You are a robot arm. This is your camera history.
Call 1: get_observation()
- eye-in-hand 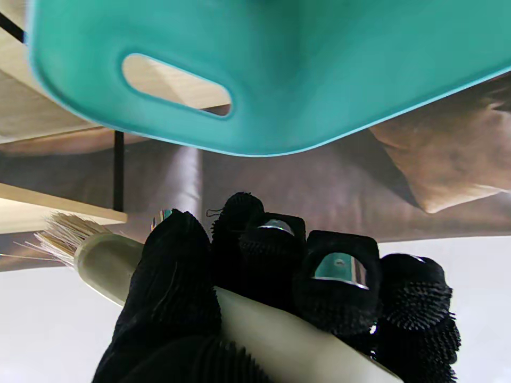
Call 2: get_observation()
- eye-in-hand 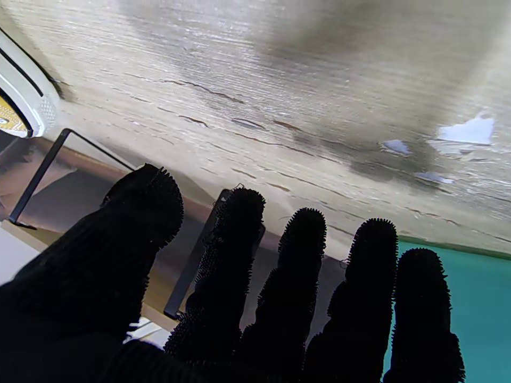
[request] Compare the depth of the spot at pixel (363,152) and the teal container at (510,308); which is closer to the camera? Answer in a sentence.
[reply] The spot at pixel (363,152) is closest.
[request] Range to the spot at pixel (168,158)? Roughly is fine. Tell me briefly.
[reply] Maybe 32 centimeters.
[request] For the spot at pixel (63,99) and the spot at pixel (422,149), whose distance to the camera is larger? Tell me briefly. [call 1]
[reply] Farther: the spot at pixel (422,149)
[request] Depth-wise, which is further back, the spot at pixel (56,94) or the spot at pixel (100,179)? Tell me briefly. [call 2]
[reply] Looks like the spot at pixel (100,179).
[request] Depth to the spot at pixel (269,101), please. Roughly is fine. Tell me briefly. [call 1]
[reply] Approximately 22 centimeters.
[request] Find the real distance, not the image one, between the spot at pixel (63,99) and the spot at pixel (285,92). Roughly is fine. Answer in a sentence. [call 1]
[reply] It's about 14 centimeters.
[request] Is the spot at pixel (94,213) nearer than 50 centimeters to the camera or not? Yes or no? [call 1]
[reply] Yes.
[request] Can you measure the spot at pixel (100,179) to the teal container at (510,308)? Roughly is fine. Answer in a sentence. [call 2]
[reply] The distance is about 74 centimeters.
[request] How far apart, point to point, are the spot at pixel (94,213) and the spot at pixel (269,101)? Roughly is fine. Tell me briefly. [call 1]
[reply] Roughly 25 centimeters in a straight line.
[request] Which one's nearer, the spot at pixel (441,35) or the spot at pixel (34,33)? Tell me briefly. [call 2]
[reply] The spot at pixel (441,35), it seems.
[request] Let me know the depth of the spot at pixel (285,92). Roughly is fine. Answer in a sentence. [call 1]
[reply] It's about 22 centimeters away.
